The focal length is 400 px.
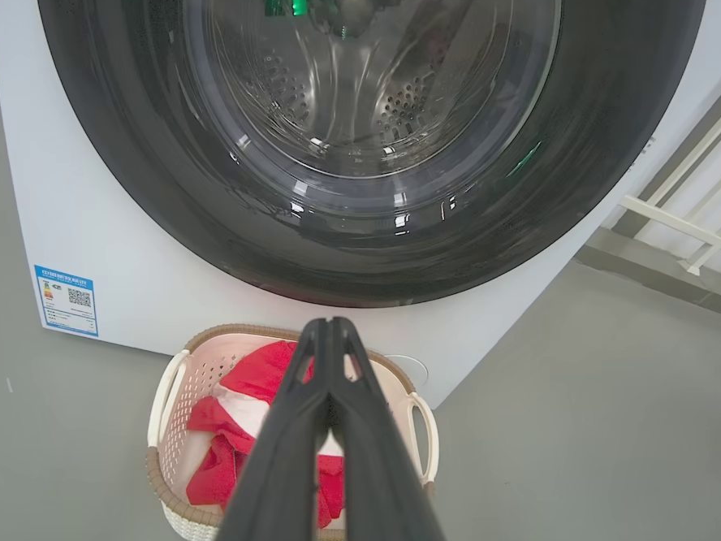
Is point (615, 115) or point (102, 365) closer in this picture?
point (615, 115)

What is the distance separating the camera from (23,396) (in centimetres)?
42.0

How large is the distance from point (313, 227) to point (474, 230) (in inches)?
6.68

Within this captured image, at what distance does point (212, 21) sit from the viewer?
1.067 ft

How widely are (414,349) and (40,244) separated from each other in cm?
45.3

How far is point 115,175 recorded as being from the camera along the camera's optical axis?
1.139ft

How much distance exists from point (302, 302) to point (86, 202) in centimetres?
24.8

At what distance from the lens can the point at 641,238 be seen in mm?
1411

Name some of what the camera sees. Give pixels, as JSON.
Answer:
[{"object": "basket", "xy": [166, 387]}]

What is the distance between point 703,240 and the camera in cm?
135.8

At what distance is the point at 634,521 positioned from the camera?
2.312 ft

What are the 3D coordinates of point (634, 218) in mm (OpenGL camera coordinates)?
(940, 180, -1376)

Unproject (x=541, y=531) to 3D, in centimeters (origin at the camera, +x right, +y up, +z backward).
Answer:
(28.6, -41.2, -60.3)

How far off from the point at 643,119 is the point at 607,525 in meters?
0.697

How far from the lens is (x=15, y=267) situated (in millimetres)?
524

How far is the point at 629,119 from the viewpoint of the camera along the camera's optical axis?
338mm
